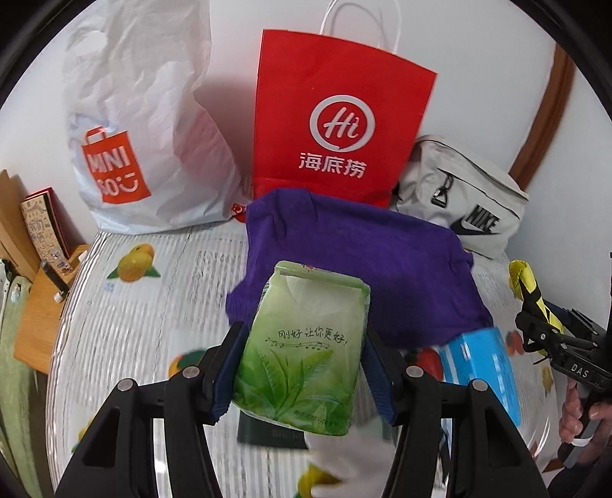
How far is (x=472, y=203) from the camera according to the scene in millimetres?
338

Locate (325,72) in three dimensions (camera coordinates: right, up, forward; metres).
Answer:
(0.027, 0.226, 0.206)

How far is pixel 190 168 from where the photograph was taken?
8.84 inches

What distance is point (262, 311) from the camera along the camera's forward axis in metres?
0.10

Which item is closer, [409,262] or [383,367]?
[383,367]

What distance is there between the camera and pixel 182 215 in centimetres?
27.5

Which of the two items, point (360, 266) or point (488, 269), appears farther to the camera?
point (488, 269)

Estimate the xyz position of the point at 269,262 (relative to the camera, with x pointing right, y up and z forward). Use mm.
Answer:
(-37, 4, 268)

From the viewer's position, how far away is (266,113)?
25.1 cm

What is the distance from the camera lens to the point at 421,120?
24.9cm

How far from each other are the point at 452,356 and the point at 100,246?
52.2 cm

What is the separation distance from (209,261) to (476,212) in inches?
18.07

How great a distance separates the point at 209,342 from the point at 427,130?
538 mm

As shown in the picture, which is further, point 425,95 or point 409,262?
point 409,262

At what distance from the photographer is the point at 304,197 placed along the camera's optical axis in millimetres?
341

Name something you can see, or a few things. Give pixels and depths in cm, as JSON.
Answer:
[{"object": "white plastic bag", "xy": [153, 134], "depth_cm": 16.6}, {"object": "purple cloth", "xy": [344, 249], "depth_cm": 33.6}, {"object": "red paper bag", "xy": [337, 115], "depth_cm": 25.1}, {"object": "green tissue pack", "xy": [302, 345], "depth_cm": 9.2}, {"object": "counter", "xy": [153, 307], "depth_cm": 23.6}]

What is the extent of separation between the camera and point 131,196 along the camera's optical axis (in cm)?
21.2

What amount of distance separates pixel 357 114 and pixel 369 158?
0.07 m
